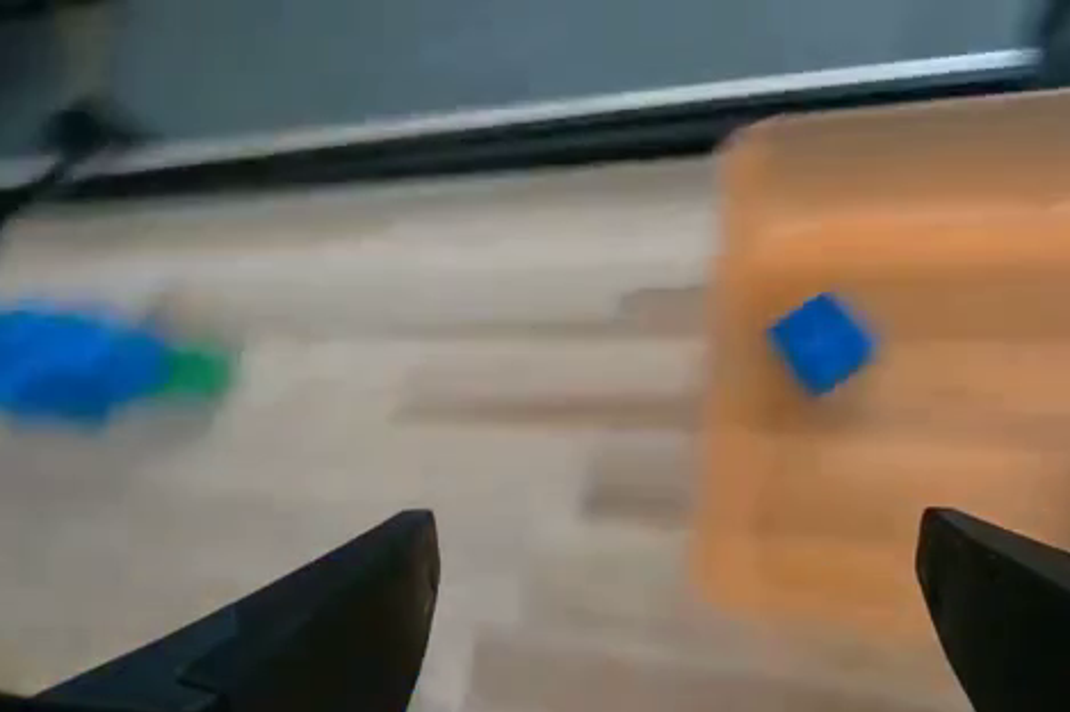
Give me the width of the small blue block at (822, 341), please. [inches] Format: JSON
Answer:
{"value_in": 1.2}
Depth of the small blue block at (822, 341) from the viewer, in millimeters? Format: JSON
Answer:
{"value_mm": 299}
